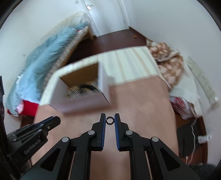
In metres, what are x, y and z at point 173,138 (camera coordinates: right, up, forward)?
(0.146, -0.102, 0.135)

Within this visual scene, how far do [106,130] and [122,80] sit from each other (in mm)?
159

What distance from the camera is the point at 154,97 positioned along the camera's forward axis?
206 millimetres

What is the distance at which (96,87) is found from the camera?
278 mm

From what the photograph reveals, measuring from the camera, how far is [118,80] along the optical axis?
272 mm

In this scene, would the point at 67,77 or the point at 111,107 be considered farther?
the point at 67,77

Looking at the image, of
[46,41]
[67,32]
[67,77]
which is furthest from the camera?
[46,41]

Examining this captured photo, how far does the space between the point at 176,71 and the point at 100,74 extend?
0.59 m

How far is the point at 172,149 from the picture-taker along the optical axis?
122 mm

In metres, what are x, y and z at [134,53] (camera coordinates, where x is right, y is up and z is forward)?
(0.108, 0.179, 0.335)

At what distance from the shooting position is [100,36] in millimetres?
1945

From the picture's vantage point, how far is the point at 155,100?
201mm

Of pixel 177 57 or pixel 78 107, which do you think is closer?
pixel 78 107

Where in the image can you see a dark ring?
(110, 120)

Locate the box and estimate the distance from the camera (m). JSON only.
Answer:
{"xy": [83, 102], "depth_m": 0.209}

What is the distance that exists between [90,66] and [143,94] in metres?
0.18

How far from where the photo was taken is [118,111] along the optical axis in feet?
0.71

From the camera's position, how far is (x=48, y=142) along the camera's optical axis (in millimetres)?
214

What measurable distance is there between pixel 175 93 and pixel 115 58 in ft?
1.56
